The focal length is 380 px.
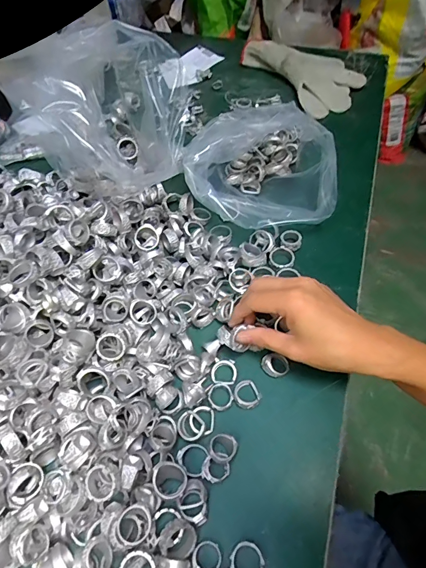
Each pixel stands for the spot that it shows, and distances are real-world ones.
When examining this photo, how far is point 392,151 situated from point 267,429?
163.7 cm

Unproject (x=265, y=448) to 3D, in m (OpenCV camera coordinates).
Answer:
(0.045, 0.142, 0.332)

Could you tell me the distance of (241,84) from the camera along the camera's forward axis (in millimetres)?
587

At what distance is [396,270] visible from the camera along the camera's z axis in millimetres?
1283

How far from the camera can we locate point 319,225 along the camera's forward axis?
440 millimetres

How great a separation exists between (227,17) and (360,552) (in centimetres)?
152.2

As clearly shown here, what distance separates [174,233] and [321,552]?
12.28 inches

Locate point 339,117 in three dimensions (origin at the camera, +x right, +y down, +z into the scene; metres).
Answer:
(0.176, -0.231, 0.533)

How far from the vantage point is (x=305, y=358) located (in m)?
0.308

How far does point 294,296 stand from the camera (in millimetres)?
302

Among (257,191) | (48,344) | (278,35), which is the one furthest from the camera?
(278,35)

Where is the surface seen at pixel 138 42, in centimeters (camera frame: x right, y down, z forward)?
(-10.7, -34.5, 55.1)

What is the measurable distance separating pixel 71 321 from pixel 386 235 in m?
1.330

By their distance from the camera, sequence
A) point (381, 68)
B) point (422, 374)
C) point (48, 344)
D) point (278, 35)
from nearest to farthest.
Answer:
point (422, 374)
point (48, 344)
point (381, 68)
point (278, 35)

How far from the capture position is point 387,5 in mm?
1168

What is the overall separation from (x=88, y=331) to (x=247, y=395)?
0.499 ft

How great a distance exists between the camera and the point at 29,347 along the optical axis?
1.086 ft

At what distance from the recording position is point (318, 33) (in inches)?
53.76

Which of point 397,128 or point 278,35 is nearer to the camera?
point 278,35

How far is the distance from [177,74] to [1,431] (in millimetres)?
545

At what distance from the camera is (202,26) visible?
1.376m

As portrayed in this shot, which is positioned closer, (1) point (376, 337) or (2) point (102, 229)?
(1) point (376, 337)

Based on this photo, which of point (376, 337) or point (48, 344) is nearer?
point (376, 337)
